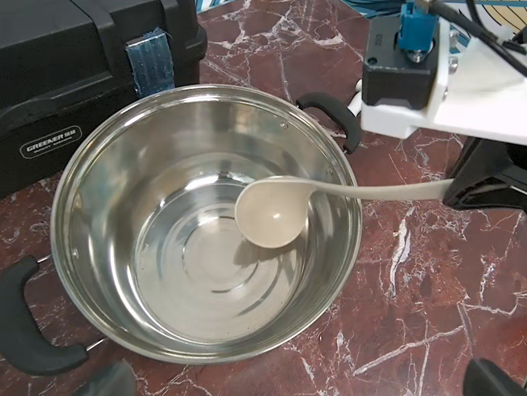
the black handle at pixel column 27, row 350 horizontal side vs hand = left
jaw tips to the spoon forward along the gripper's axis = 27.0 cm
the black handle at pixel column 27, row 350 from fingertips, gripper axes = left 16.7 cm, down 9.8 cm and forward 8.4 cm
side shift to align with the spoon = left 2.7 cm
